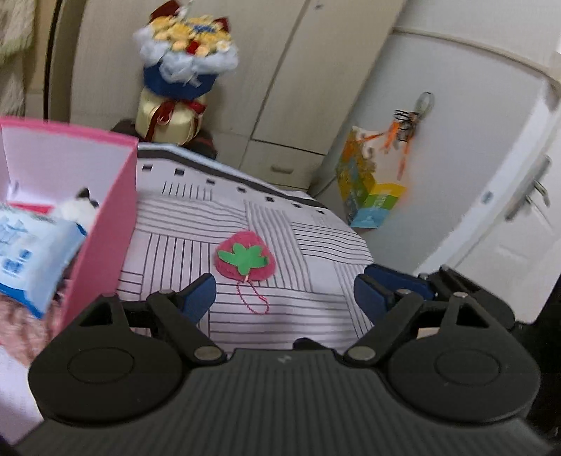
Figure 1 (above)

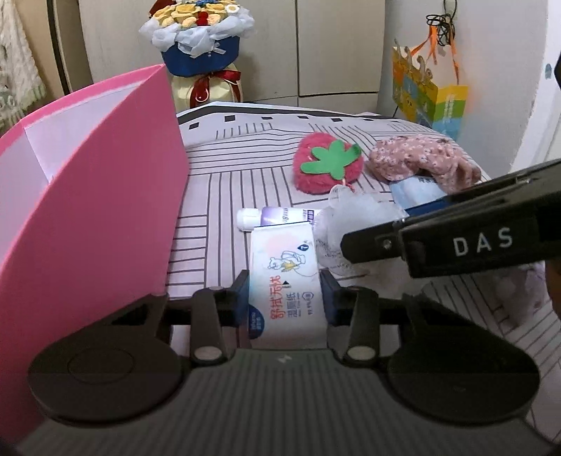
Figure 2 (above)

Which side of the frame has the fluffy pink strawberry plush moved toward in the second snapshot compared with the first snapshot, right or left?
right
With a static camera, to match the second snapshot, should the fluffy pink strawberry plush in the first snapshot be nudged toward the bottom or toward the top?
toward the top
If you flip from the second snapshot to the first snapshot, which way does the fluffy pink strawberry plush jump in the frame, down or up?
down
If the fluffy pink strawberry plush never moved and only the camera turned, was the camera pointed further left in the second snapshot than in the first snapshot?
yes
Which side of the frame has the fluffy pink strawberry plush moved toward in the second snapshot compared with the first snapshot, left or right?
right
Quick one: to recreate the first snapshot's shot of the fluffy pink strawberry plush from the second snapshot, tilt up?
yes
